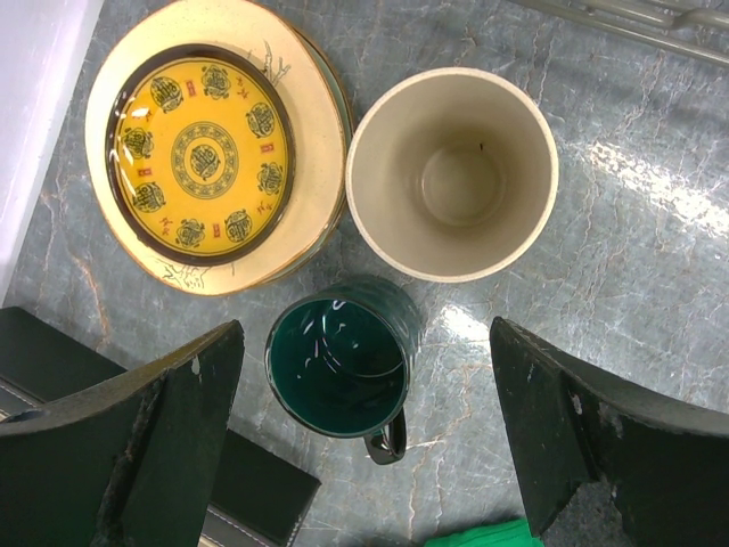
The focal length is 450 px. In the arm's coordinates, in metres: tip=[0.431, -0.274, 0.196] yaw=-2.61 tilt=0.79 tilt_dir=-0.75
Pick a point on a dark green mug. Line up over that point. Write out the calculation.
Dark green mug: at (343, 347)
Where the gripper would land: (439, 269)
Gap right in the image ≈ -0.071 m
Gap up in the image ≈ -0.062 m
Image right, in the arm's axes = (cos(yaw), sin(yaw)) = (cos(-2.61), sin(-2.61)) = (-0.862, -0.507)
Image up, in the arm's axes = (-sin(yaw), cos(yaw)) = (0.507, -0.862)
Move = gap right · image right + gap up · image up = -0.071 · (-0.862, -0.507) + (-0.062) · (0.507, -0.862) = (0.030, 0.089) m
Target = tip + move = (0.431, -0.274) + (0.030, 0.089) = (0.461, -0.185) m
Length of the move = √(0.030² + 0.089²) = 0.094 m
Lined up before the move (within 0.02 m)? 0.094 ≥ 0.02, so no
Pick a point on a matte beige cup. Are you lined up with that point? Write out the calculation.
Matte beige cup: at (453, 170)
Where the gripper would land: (439, 269)
Gap right in the image ≈ 0.011 m
Gap up in the image ≈ 0.069 m
Image right, in the arm's axes = (cos(yaw), sin(yaw)) = (cos(-2.61), sin(-2.61)) = (-0.862, -0.507)
Image up, in the arm's axes = (-sin(yaw), cos(yaw)) = (0.507, -0.862)
Move = gap right · image right + gap up · image up = 0.011 · (-0.862, -0.507) + 0.069 · (0.507, -0.862) = (0.026, -0.065) m
Target = tip + move = (0.431, -0.274) + (0.026, -0.065) = (0.457, -0.339) m
Length of the move = √(0.026² + (-0.065)²) = 0.070 m
Lined up (within 0.02 m)? 0.070 ≥ 0.02, so no
